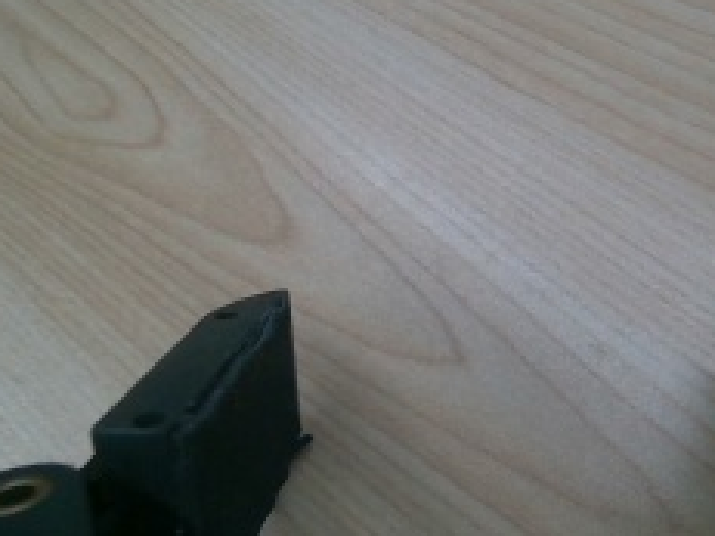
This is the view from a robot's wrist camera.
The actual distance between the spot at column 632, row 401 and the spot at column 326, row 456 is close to 49 mm.
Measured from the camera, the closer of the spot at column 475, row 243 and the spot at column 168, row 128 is the spot at column 475, row 243.
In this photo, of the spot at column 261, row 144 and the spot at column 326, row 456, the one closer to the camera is the spot at column 326, row 456.
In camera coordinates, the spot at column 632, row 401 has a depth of 101 mm.
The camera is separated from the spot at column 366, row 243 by 124 mm.
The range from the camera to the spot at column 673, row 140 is 126 mm.
